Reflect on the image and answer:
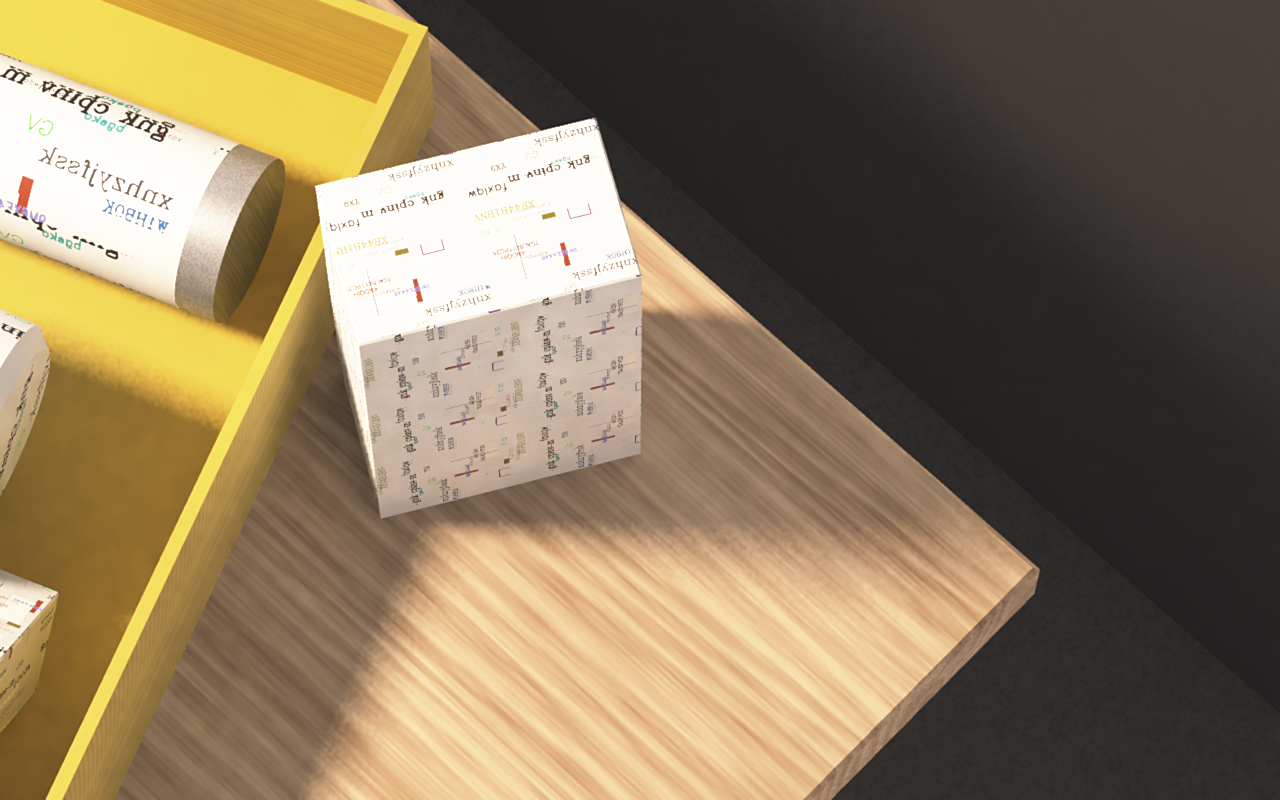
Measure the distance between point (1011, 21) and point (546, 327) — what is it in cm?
52.1

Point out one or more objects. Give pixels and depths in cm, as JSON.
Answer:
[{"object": "box", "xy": [486, 316], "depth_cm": 163.3}]

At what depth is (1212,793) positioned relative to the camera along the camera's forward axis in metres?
2.479

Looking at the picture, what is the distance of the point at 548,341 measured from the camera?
5.470 feet

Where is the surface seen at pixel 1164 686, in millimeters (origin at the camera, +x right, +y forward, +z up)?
(265, 2500, -145)

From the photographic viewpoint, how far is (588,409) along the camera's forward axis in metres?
1.734

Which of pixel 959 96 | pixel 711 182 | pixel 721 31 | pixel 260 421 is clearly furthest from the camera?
pixel 711 182

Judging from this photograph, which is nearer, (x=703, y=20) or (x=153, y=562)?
(x=153, y=562)

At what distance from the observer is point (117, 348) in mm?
1800

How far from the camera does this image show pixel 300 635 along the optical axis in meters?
1.763

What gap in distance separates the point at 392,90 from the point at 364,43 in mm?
39

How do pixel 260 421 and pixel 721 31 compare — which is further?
pixel 721 31

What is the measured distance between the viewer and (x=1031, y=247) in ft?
7.517

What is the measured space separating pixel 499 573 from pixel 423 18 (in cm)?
90.8

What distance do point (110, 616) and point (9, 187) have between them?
15.7 centimetres

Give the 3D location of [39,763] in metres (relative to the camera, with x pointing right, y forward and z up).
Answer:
(-0.212, 1.741, -0.128)

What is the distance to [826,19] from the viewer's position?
2277 mm

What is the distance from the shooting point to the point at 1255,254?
210.6 cm
